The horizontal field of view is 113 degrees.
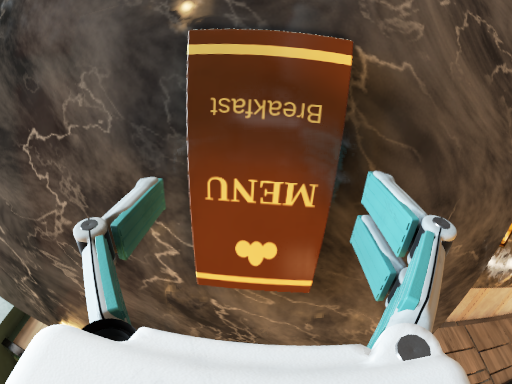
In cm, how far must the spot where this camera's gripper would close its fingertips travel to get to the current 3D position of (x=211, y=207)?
3.9

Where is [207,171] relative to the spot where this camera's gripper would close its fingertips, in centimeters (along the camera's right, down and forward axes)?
(-3.0, -1.9, 1.5)

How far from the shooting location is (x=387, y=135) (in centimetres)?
13.9

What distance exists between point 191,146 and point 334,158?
7.9 centimetres

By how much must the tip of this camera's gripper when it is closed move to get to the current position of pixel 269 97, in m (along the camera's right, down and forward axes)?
(0.004, -0.055, -0.004)

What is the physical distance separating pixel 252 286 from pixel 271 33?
164mm

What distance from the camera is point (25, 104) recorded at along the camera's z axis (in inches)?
5.39

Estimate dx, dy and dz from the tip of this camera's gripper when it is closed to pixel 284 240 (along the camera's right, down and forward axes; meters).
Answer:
(0.015, 0.023, 0.033)

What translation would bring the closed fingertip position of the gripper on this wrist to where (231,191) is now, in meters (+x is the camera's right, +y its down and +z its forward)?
(-0.017, -0.008, 0.020)

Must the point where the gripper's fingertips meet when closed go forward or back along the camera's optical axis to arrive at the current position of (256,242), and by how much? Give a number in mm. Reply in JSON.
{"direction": "forward", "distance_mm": 34}

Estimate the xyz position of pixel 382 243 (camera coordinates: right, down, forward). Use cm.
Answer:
(5.9, 2.4, 11.0)

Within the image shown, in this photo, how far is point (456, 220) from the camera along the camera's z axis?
161 millimetres

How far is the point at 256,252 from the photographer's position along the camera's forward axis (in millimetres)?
168

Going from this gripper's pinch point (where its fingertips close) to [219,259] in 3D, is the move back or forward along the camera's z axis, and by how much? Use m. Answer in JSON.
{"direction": "forward", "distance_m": 0.042}

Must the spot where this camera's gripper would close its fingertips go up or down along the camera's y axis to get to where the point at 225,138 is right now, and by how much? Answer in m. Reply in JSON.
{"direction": "up", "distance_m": 0.036}

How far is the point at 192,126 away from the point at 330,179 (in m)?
0.082

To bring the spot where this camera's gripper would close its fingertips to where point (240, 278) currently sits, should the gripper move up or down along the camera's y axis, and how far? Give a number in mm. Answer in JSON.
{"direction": "down", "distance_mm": 55}

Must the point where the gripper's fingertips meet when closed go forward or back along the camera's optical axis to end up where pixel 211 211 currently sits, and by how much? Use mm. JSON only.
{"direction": "forward", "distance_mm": 26}

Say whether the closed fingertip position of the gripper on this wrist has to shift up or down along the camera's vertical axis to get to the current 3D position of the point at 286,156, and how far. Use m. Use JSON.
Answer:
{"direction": "up", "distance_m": 0.027}

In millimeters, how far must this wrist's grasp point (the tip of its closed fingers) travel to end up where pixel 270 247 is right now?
46
